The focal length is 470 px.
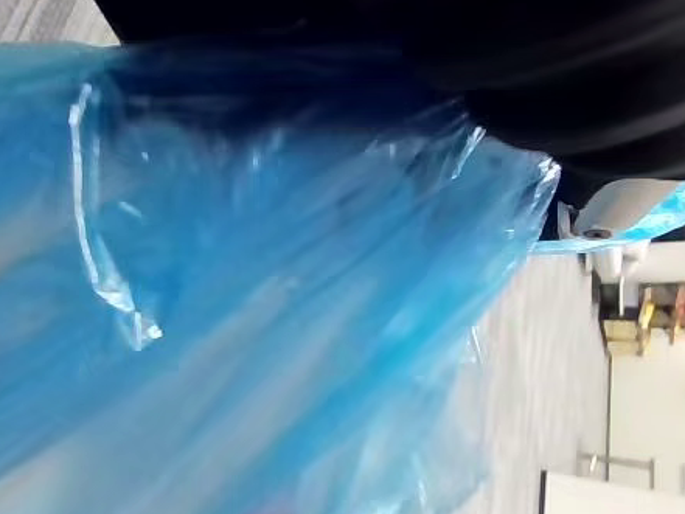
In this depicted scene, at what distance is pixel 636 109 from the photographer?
0.05m

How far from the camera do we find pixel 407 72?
0.07 metres

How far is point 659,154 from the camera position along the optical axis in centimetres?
5.2

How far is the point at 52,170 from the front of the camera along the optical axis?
8.7 cm

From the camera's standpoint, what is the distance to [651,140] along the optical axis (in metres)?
0.05

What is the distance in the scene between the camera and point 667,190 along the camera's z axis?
7.2cm

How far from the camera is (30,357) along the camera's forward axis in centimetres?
12.3

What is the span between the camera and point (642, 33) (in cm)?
4.0

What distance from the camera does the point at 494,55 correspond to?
48 millimetres
